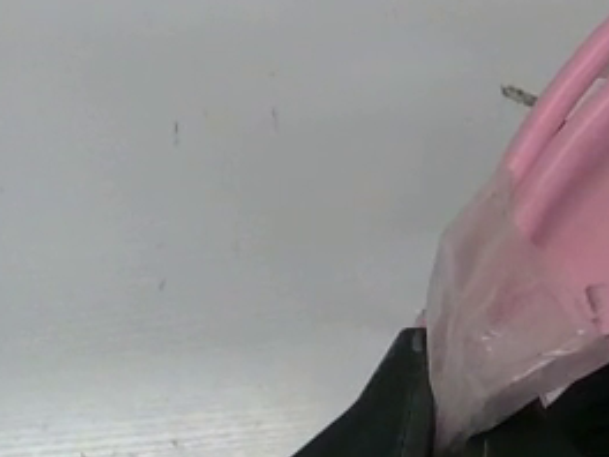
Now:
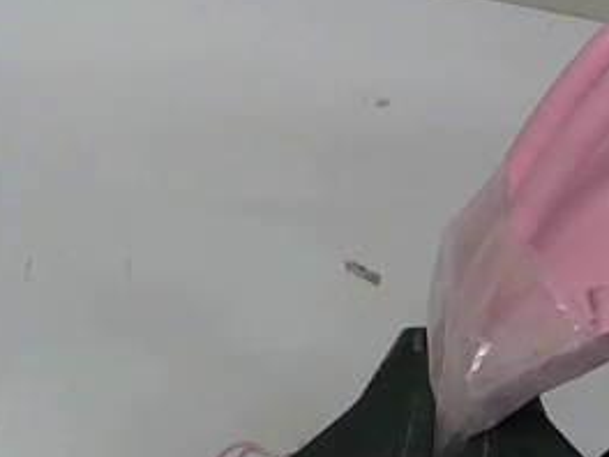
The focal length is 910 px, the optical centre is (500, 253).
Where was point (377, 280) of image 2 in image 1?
[537, 105]
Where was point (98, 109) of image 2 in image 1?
out of view
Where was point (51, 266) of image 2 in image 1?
[199, 126]
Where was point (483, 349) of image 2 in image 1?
moved
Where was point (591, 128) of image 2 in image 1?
moved
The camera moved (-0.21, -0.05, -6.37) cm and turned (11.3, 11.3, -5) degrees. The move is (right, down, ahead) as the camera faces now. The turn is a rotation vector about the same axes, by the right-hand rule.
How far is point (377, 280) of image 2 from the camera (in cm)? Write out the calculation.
Same point in image 1: (537, 105)
Lens distortion: small
Corrected for the turn = (537, 105) rotated by (-11.3, -11.3, 5) degrees = (362, 281)
Disparity in x = 362 - 377 = -15 px
Pixels from centre = 362 - 500 = -138 px
Depth = (focal length * move right - pixels from centre * move ahead) / disparity = (910 * (-0.21) - (-138) * (-6.37)) / (-15) = (-191.1 - 879.06) / (-15) = -1070.16 / (-15) = 71.3 cm
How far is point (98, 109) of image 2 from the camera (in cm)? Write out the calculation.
Same point in image 1: out of view, so can't triangulate
Depth by eye: about 68.5 cm
